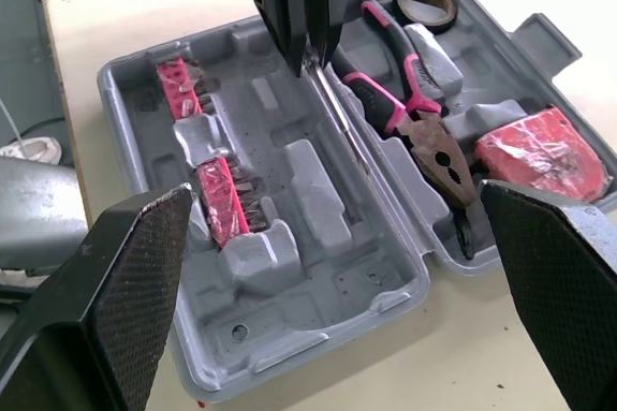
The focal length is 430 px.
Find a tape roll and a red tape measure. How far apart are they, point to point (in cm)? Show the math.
Tape roll: pixel (405, 8), depth ≈ 28.8 cm
Red tape measure: pixel (543, 156), depth ≈ 22.1 cm
Difference in the image plane ≈ 11.7 cm
Depth difference = 28.8 − 22.1 = 6.7 cm
Straight-line distance = √(difference in the image plane² + depth difference²) = √(11.7² + 6.7²) = 13.5 cm
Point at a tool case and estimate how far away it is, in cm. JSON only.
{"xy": [353, 260], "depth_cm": 20.7}
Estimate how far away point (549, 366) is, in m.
0.076
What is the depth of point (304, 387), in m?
0.191
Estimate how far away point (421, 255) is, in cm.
20.0
